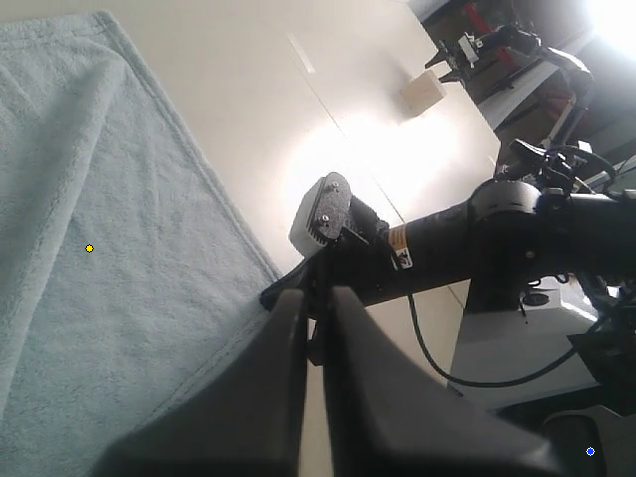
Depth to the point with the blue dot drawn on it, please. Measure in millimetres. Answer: about 419 mm
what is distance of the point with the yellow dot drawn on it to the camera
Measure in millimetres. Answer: about 359 mm
